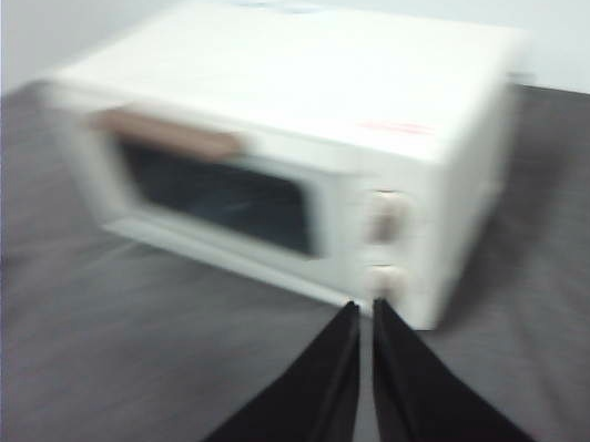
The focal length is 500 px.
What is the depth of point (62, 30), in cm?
110.8
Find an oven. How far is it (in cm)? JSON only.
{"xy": [301, 143], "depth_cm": 33.8}
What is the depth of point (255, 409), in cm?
7.6
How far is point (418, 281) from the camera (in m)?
0.372
